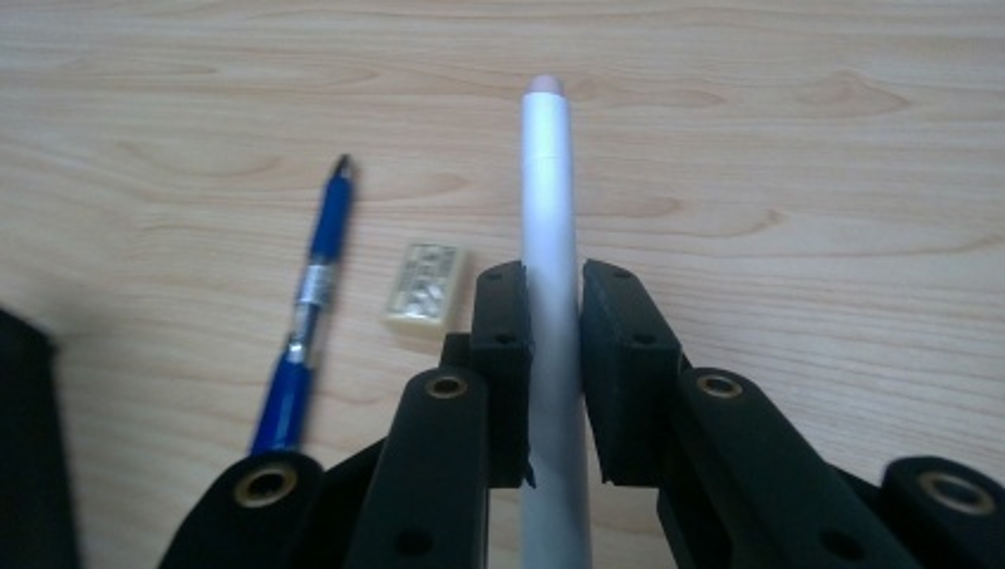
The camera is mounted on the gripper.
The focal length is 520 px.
Question: Would sliding the blue pen at column 280, row 423 a little leftward in the image bring it nearer to the white pen at column 553, row 503?
Answer: no

Question: Suppose the lens is sharp at the distance of the blue pen at column 280, row 423. Is the white pen at column 553, row 503 blurry from being in front of the focus or behind the focus?
Answer: in front of the focus

Question: For a viewer looking at a mirror reflection of this photo, which item sits on the left-hand side, the blue pen at column 280, row 423 or the white pen at column 553, row 503?
Answer: the white pen

Question: Picture a shutter sliding down over the image from the top. Which gets covered first: the white pen at column 553, row 503 or the eraser?
Answer: the eraser

